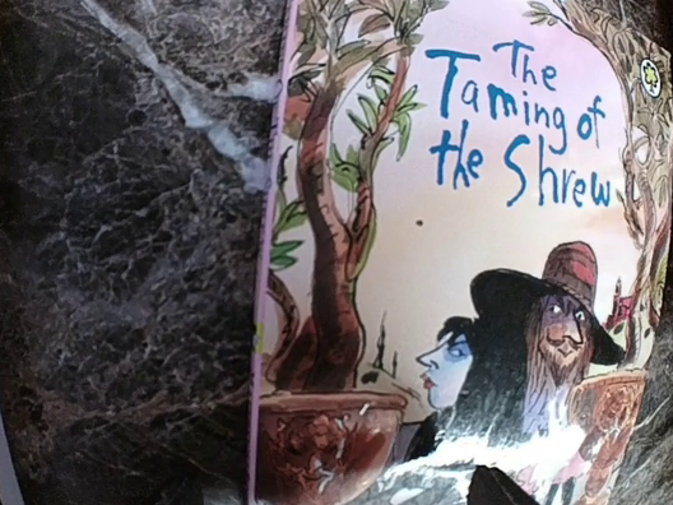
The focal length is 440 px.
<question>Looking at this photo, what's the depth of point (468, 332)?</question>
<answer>It's roughly 10.3cm from the lens.</answer>
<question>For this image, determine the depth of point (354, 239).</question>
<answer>The camera is 9.3cm from point (354, 239).</answer>
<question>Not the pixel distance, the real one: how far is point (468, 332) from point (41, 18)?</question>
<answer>Just about 12.3cm.</answer>
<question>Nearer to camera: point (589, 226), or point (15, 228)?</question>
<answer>Point (15, 228) is nearer the lens.</answer>
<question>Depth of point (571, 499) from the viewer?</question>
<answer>That's 12.0cm.</answer>
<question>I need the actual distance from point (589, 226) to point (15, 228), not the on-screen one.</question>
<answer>Straight line: 14.2cm.</answer>
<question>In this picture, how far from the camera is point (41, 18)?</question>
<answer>Its depth is about 6.9cm.</answer>
